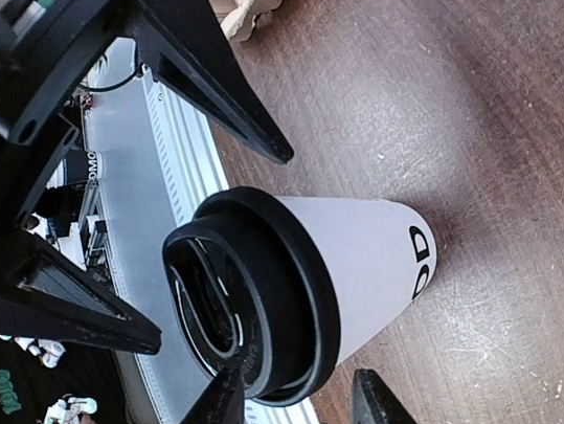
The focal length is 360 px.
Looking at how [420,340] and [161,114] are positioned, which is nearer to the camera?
[420,340]

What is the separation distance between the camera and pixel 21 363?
726 millimetres

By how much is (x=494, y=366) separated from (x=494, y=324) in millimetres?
26

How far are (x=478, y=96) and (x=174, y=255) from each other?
0.16 metres

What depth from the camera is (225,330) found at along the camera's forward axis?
12.4 centimetres

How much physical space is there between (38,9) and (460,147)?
0.19 m

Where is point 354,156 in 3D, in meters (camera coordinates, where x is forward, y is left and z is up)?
(0.220, -0.046, 0.035)

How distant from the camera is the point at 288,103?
25.9 centimetres

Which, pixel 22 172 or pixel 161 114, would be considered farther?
pixel 161 114

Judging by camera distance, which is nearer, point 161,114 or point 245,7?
point 245,7

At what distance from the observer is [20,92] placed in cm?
7.1

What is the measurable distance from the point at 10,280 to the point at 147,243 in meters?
0.46

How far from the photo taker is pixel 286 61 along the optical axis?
0.26 meters

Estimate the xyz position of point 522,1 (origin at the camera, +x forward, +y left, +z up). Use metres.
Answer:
(0.125, -0.119, 0.103)

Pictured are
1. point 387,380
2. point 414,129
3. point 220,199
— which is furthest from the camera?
point 387,380

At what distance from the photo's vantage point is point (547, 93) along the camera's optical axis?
0.13 metres

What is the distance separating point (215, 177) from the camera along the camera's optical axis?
34.6 centimetres

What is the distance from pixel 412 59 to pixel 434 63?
1.5cm

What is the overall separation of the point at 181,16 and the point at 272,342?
0.323ft

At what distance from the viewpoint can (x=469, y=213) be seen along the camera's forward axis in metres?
0.17

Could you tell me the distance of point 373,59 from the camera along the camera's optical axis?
0.20 meters

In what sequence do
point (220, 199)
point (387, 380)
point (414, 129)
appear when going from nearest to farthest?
point (220, 199) < point (414, 129) < point (387, 380)

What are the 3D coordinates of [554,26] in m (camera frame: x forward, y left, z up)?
(0.117, -0.129, 0.086)
